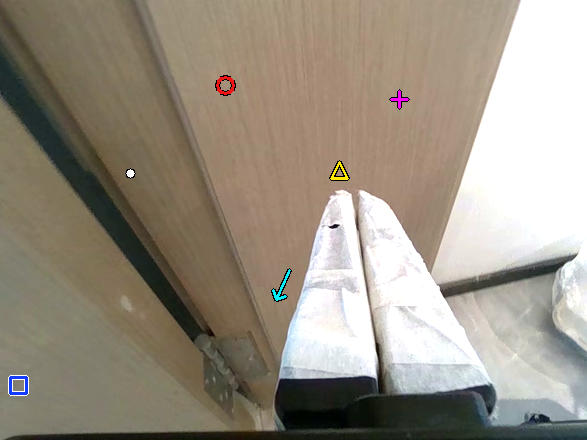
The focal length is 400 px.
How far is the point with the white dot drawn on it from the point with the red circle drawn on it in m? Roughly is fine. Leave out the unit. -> 0.10
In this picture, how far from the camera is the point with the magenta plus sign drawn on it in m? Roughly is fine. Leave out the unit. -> 0.24
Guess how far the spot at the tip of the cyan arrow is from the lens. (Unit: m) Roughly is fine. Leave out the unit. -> 0.40
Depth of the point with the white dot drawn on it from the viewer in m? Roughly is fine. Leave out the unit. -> 0.28
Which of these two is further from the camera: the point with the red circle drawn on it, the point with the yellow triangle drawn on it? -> point with the yellow triangle drawn on it
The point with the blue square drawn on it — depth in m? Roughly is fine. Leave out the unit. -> 0.31
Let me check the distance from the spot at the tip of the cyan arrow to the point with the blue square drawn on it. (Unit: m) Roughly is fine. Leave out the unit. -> 0.21
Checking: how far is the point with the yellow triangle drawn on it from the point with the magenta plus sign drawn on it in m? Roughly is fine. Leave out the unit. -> 0.06
